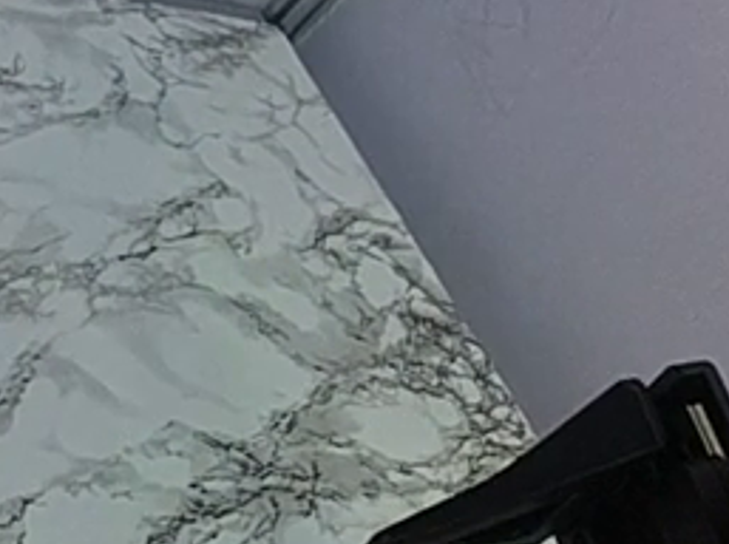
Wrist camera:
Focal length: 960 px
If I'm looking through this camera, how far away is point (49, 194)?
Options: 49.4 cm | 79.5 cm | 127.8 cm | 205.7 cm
49.4 cm
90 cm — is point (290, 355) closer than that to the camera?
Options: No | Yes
Yes
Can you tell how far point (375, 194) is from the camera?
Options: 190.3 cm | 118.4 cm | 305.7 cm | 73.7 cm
73.7 cm
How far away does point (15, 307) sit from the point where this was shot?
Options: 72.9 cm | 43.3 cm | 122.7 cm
43.3 cm
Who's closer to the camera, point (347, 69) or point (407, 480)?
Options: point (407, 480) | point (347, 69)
point (407, 480)
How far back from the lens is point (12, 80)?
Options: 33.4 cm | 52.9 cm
52.9 cm
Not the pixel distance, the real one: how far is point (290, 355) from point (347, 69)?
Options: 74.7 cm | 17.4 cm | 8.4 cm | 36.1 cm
36.1 cm
